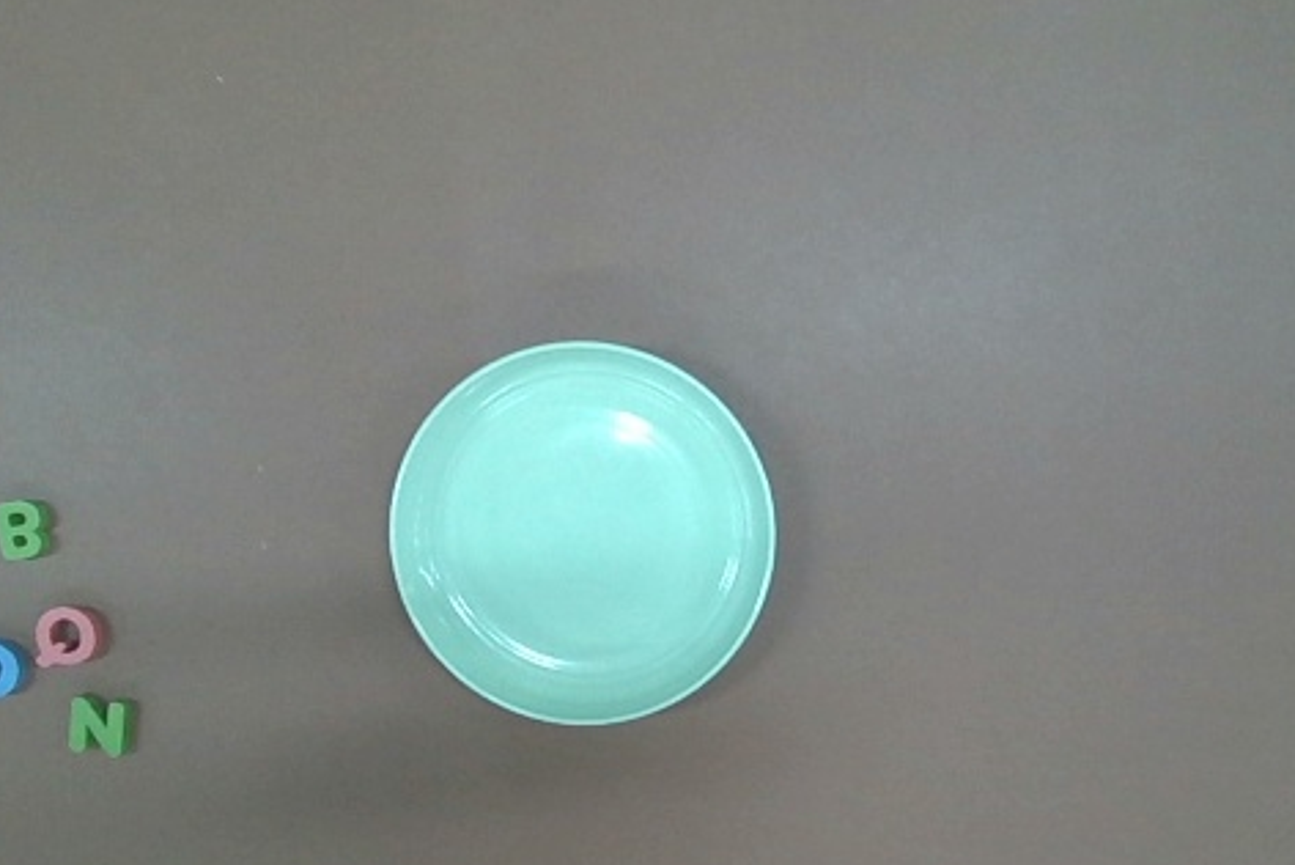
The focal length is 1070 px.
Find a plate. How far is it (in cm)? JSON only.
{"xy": [583, 506], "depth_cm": 56.6}
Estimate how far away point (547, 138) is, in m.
0.545
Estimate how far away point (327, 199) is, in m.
0.550
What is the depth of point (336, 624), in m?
0.579
